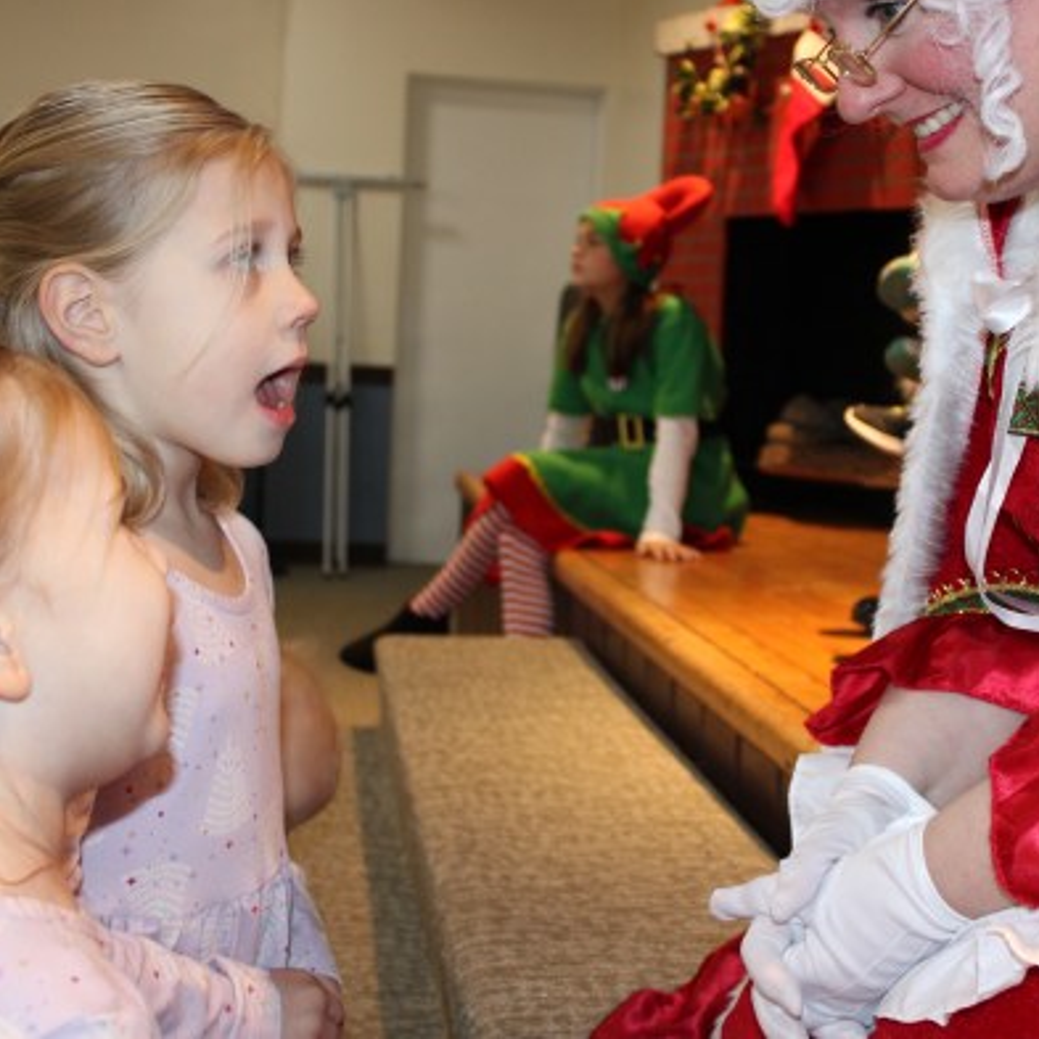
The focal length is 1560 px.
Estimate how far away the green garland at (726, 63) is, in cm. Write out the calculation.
Edge pixels: (736, 0), (699, 116)
Physical size ≈ 35.9 cm
Apparent size = √((736 - 699)² + (116 - 0)²) = 122 px
Distance from the camera = focal length × physical size / apparent size = 1560 × 35.9 / 122 = 459.0 cm
